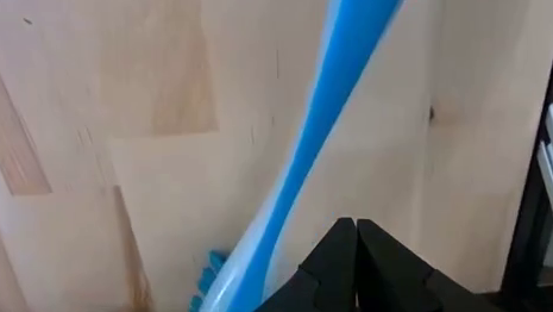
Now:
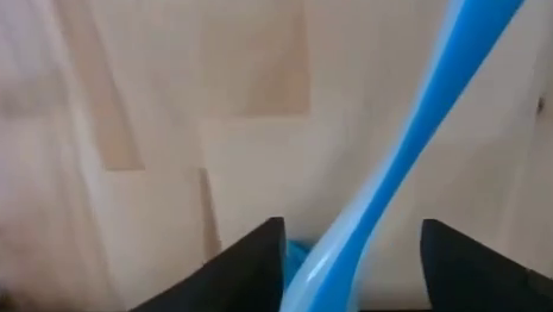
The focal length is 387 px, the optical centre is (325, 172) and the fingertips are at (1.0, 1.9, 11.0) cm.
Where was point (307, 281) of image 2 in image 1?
[222, 291]
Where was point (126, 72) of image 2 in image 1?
[26, 93]
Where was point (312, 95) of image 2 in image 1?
[218, 111]
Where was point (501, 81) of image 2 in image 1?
[394, 93]
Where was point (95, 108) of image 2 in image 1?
out of view
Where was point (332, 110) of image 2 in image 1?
[238, 124]
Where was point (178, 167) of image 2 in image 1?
[89, 186]
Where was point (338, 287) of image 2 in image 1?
[251, 292]
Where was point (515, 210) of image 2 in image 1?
[421, 207]
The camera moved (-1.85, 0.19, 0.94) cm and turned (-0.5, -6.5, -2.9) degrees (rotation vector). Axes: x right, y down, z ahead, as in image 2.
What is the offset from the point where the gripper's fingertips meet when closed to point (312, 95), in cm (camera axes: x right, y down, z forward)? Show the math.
In image 1: (218, 111)
Lens distortion: small
Corrected for the turn = (218, 111) rotated by (0.5, 6.5, 2.9) degrees = (267, 105)
Parallax in x = 267 - 312 = -45 px
Pixels from centre = 267 - 325 = -58 px
Depth = (focal length * move right - pixels from centre * move ahead) / parallax = (387 * (-1.85) - (-58) * 0.94) / (-45) = (-715.95 - (-54.52)) / (-45) = -661.43 / (-45) = 14.7 cm
Right of the camera = (x - centre x) * depth / focal length = (312 - 325) * 14.7 / 387 = -0.5 cm
Down from the camera = (y - centre y) * depth / focal length = (95 - 172) * 14.7 / 387 = -2.9 cm
Offset = (right, down, depth) - fingertips = (-0.5, -2.9, 14.7) - (1.0, 1.9, 11.0) = (-1.5, -4.8, 3.7) cm
If I closed now, would that point be between the fingertips? no
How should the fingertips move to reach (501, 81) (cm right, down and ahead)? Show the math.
In image 1: (394, 93)
Lens distortion: small
Corrected for the turn = (394, 93) rotated by (0.5, 6.5, 2.9) degrees = (445, 92)
Parallax in x = 445 - 501 = -56 px
Pixels from centre = 445 - 325 = 120 px
Depth = (focal length * move right - pixels from centre * move ahead) / parallax = (387 * (-1.85) - 120 * 0.94) / (-56) = (-715.95 - 112.8) / (-56) = -828.75 / (-56) = 14.8 cm
Right of the camera = (x - centre x) * depth / focal length = (501 - 325) * 14.8 / 387 = 6.7 cm
Down from the camera = (y - centre y) * depth / focal length = (81 - 172) * 14.8 / 387 = -3.5 cm
Offset = (right, down, depth) - fingertips = (6.7, -3.5, 14.8) - (1.0, 1.9, 11.0) = (5.7, -5.4, 3.8) cm
If I closed now, would that point be between the fingertips? no
